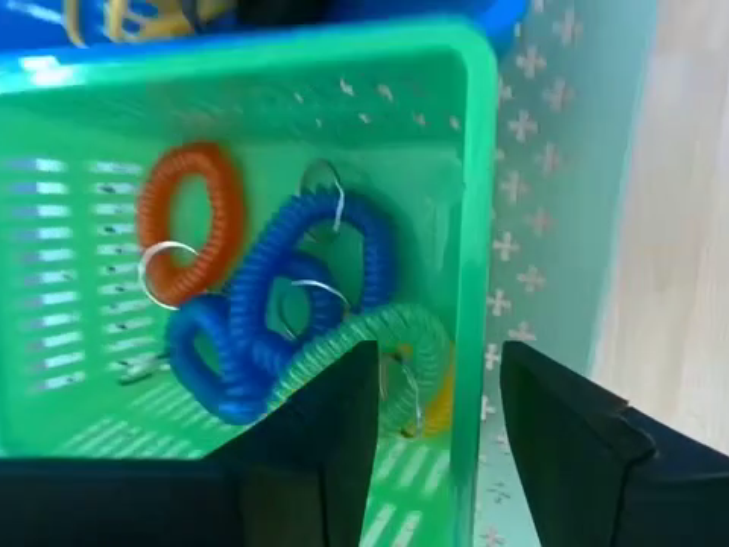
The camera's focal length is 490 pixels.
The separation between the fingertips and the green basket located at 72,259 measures 9 inches.
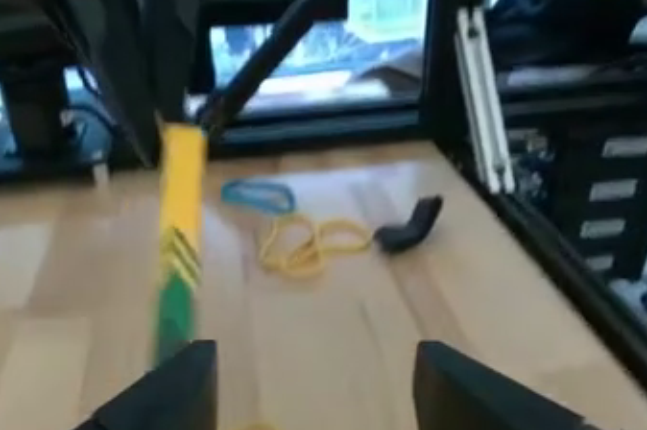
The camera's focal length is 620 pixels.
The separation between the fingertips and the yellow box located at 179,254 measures 2 inches.
